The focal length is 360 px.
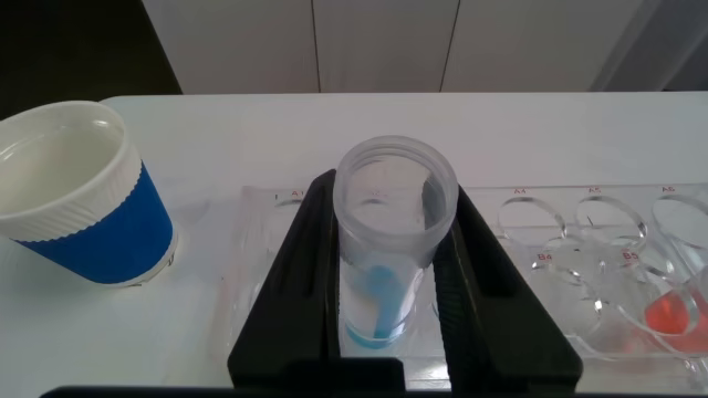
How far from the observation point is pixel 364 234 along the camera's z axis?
3.51 inches

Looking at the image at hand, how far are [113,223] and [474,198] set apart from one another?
0.220 meters

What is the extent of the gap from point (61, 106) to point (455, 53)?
1.032m

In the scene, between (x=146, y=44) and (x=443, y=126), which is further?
(x=146, y=44)

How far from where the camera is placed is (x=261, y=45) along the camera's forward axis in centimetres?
96.8

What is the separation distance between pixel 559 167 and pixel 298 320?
0.876ft

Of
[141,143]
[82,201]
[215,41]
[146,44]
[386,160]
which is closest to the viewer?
[386,160]

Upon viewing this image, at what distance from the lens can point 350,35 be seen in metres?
1.003

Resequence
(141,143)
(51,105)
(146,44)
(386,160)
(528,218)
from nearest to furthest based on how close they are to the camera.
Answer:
(386,160)
(51,105)
(528,218)
(141,143)
(146,44)

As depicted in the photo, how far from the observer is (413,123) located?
302 mm

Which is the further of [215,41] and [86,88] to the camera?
[86,88]

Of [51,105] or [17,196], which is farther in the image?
[51,105]

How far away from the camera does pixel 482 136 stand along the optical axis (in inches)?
11.47

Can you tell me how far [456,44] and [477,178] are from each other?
34.71 inches

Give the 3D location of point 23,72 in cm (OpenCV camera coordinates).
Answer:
(-126.6, -49.1, 138.6)

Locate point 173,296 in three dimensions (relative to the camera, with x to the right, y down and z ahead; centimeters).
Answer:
(-10.5, 6.0, 21.4)

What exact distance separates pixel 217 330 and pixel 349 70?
1.005m

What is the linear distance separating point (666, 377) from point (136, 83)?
172.9 centimetres

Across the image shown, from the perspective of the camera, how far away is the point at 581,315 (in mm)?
201

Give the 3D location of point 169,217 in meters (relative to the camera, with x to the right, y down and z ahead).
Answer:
(-0.124, 0.014, 0.249)

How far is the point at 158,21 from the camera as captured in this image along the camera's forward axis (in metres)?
0.828

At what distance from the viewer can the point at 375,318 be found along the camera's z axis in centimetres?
13.0

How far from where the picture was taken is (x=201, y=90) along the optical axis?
39.05 inches
